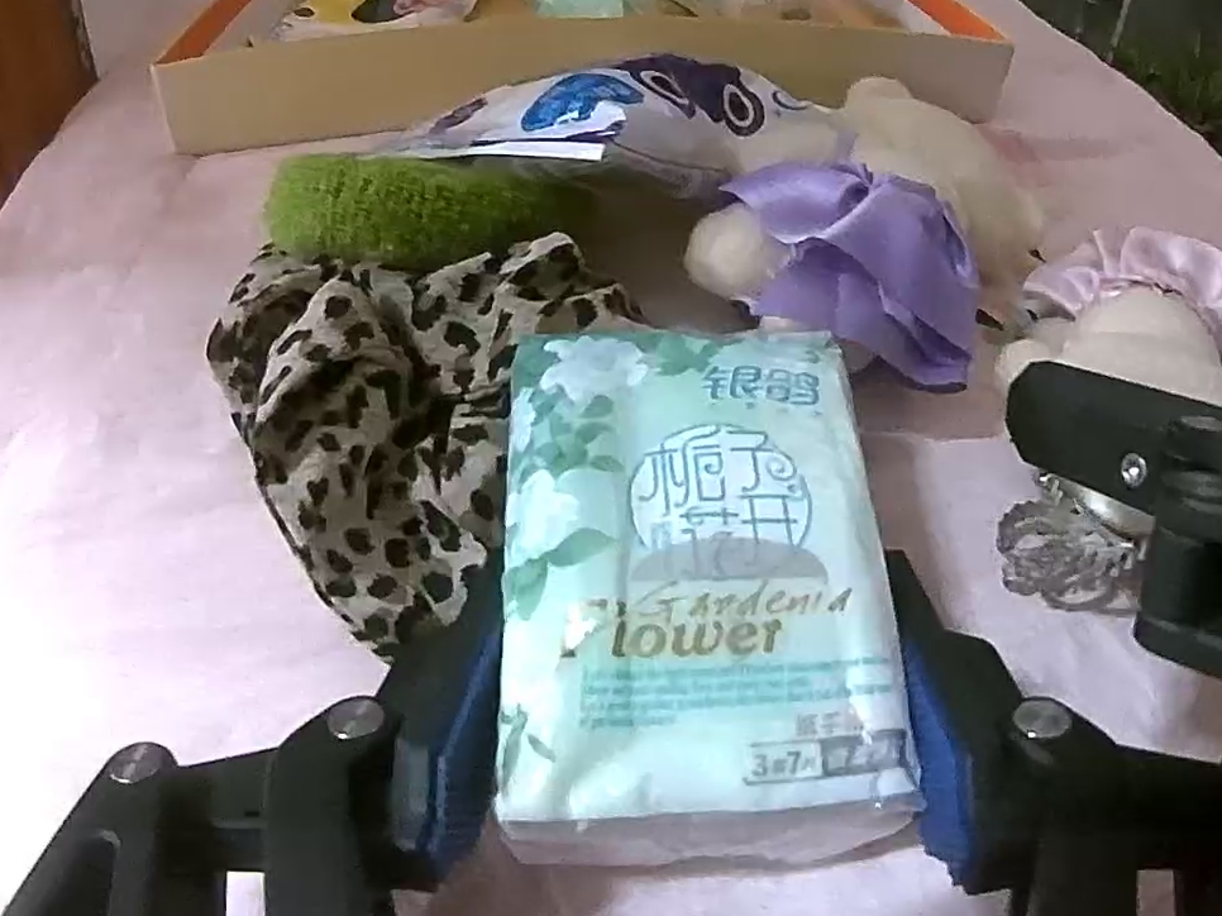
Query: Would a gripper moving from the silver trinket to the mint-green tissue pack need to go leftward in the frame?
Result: yes
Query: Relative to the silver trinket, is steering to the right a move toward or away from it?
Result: toward
